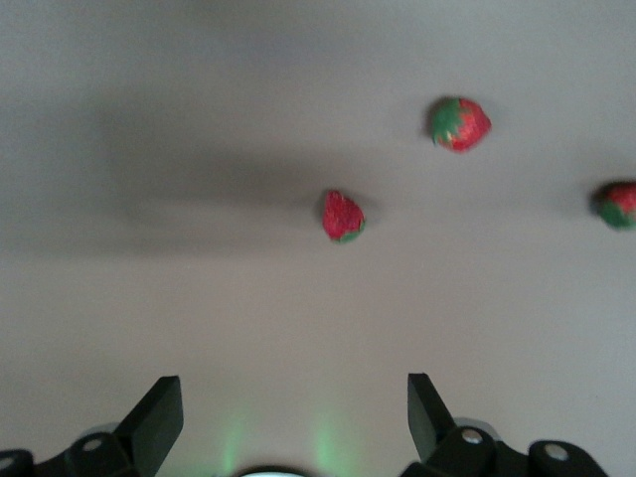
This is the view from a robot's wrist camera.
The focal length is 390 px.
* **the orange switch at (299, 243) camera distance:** Orange switch not visible.
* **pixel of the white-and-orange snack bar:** White-and-orange snack bar not visible.
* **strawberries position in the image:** (342, 217)
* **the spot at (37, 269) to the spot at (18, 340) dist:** 111 millimetres.
